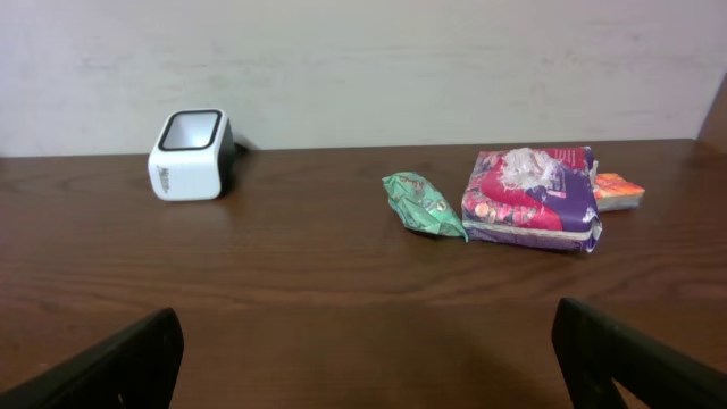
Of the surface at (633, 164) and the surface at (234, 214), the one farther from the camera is the surface at (633, 164).
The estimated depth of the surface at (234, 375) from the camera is twenty-seven centimetres.
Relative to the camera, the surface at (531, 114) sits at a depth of fifty-nine centimetres.
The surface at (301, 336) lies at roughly twenty-nine centimetres from the camera.
